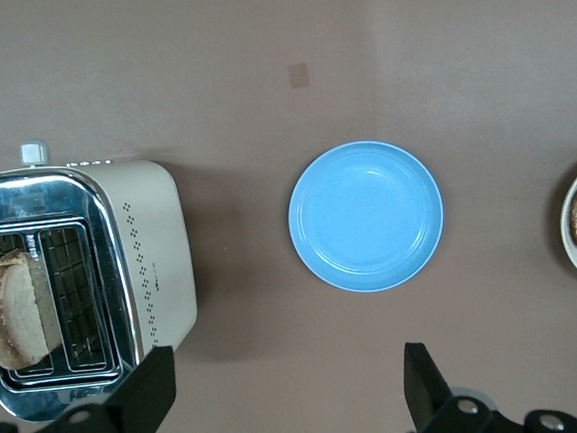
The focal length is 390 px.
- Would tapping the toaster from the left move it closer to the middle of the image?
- yes
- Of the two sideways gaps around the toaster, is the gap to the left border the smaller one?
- yes
